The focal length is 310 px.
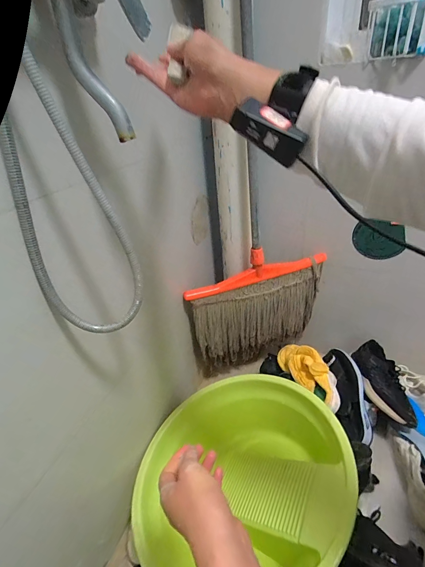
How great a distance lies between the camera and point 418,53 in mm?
620

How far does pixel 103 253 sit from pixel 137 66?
30.4 centimetres

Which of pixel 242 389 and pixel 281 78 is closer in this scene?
pixel 281 78

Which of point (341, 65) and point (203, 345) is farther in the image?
point (203, 345)

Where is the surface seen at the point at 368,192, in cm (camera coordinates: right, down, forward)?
(15.0, -8.7, 28.4)

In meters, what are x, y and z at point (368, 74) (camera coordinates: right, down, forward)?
(0.369, -0.494, 0.693)

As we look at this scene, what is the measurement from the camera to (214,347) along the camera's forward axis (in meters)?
0.981

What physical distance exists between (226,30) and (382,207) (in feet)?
1.948

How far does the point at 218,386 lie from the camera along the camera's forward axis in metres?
0.905

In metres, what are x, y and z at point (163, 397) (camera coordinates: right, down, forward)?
(-0.141, 0.328, 0.901)

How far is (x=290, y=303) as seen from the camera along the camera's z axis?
38.98 inches

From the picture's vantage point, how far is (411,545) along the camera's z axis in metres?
0.663

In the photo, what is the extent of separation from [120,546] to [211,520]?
0.631 meters

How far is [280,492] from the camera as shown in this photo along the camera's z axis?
66.8cm

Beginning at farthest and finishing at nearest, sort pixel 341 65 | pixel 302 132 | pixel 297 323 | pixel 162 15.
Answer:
pixel 297 323 > pixel 341 65 > pixel 162 15 > pixel 302 132

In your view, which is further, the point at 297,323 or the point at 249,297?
the point at 297,323

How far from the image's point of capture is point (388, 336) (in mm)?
1041

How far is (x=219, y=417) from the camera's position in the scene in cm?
91.1

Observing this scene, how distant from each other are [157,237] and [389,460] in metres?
0.847

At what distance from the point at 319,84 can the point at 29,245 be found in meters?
0.402

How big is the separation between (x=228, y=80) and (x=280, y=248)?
705 mm

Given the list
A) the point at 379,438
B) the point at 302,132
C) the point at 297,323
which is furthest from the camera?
the point at 297,323

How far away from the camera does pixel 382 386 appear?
0.873 meters
